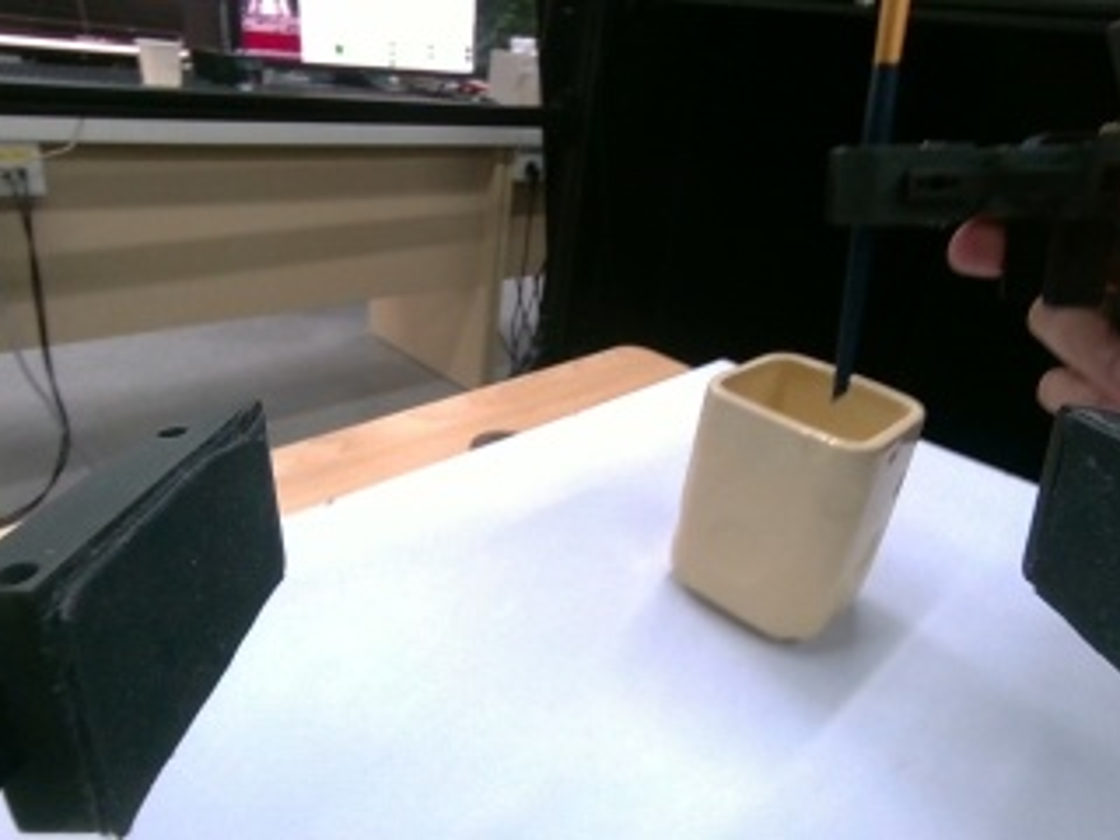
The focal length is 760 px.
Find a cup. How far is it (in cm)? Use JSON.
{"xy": [799, 467], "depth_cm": 31.9}
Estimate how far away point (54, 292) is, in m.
1.336
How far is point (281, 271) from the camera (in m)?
1.619
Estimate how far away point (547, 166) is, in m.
1.559
